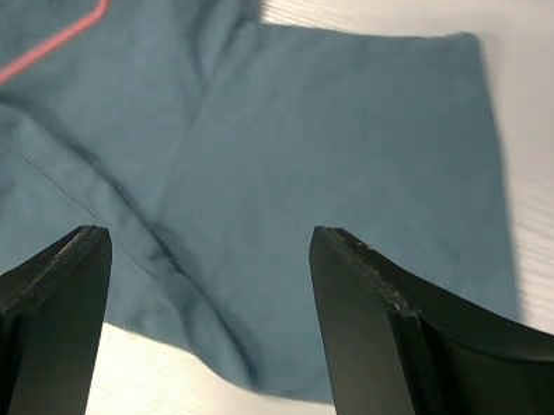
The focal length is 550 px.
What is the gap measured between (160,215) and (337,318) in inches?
7.62

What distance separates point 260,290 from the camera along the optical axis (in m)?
0.295

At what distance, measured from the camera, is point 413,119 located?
28.9 centimetres

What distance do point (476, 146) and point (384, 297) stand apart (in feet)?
0.692

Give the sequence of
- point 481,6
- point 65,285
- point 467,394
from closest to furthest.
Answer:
point 467,394, point 65,285, point 481,6

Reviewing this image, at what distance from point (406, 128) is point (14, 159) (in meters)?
0.223

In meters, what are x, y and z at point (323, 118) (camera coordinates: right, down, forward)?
(0.024, -0.047, 0.294)

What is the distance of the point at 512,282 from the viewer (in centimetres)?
28.2

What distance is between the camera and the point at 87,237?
0.127 metres

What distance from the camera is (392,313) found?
0.089 meters

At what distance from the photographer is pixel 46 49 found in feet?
1.008

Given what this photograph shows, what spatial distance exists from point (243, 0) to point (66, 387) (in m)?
0.245

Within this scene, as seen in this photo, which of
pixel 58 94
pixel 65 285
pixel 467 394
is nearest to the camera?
pixel 467 394

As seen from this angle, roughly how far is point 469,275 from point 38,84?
0.257 metres

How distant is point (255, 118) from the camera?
11.73 inches

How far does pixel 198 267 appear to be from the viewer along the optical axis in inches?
11.80

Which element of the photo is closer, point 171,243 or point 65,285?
point 65,285

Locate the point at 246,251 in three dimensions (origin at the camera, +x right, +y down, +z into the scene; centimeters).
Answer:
(-1.7, 2.3, 29.7)

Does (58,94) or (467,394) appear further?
(58,94)

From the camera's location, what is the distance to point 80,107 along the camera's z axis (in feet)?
1.014

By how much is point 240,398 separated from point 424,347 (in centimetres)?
23.7

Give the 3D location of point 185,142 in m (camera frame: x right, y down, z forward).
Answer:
(-0.050, -0.036, 0.301)
